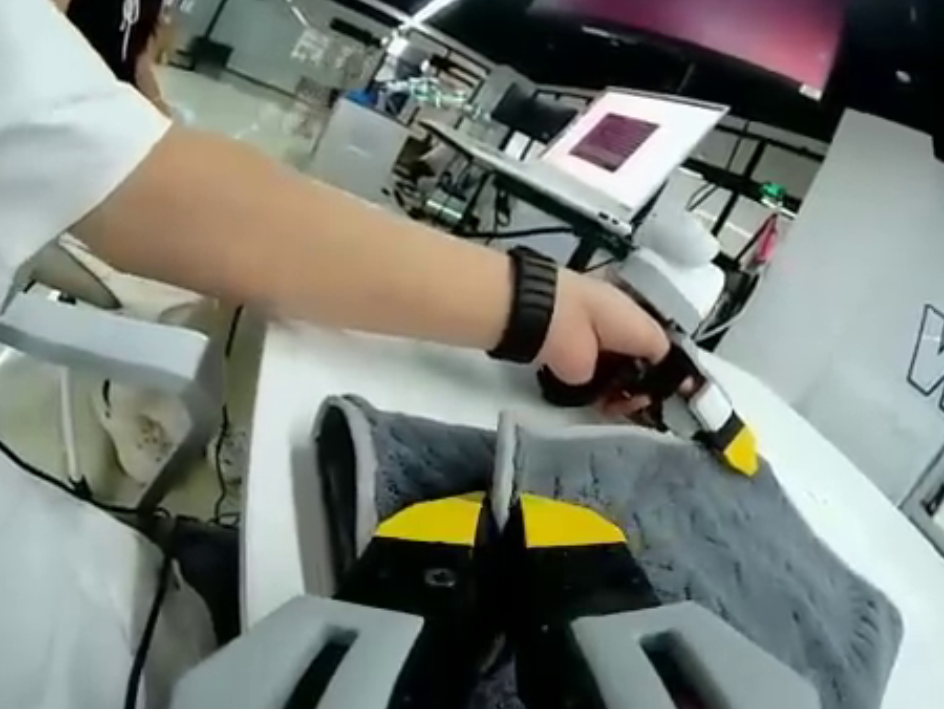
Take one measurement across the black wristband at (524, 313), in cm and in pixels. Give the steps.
Real span: about 6.1 cm
Opposite edges: (515, 361), (537, 254)
Span in pixels = sqrt((537 - 515)^2 + (361 - 254)^2) = 109 px
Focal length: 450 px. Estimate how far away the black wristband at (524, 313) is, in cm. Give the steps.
Depth = focal length * real span / span in pixels = 450 * 6.1 / 109 = 25.2 cm
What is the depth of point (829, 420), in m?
0.963
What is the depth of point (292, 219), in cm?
19.4
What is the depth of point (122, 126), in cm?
14.1
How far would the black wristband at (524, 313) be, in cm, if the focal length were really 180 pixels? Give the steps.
Depth = focal length * real span / span in pixels = 180 * 6.1 / 109 = 10.1 cm
